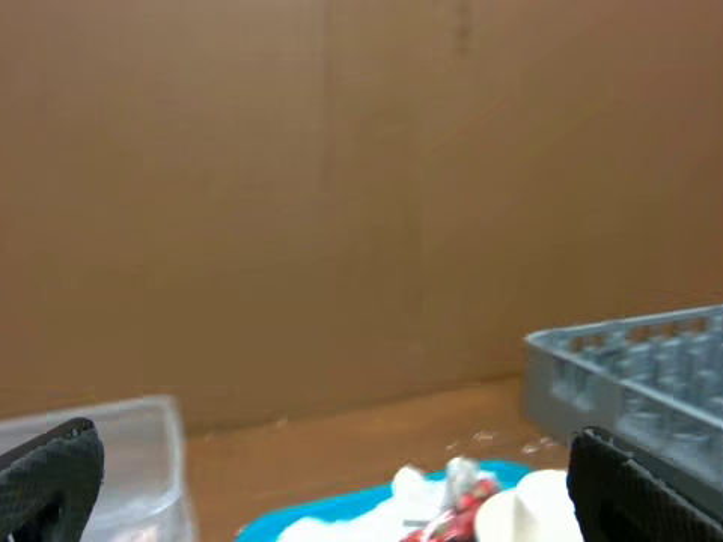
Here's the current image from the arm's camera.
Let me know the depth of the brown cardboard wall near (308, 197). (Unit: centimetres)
About 62.6 centimetres

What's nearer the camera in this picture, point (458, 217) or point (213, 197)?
Point (213, 197)

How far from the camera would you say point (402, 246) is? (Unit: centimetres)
About 68.3 centimetres

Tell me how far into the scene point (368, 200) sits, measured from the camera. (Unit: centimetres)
About 65.4 centimetres

